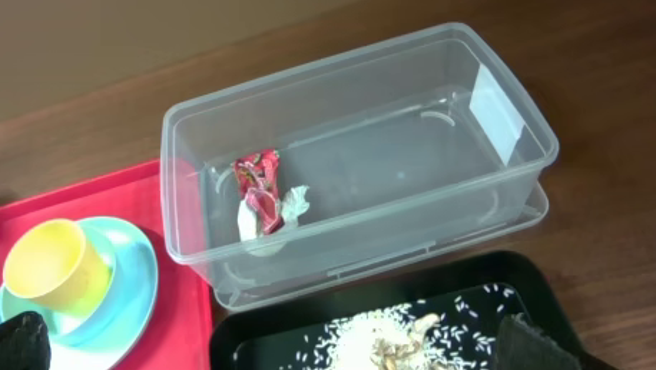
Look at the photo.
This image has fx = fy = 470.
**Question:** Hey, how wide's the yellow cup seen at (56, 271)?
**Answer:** My estimate is 9.2 cm.

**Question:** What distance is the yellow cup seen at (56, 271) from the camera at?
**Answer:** Close to 41.0 cm.

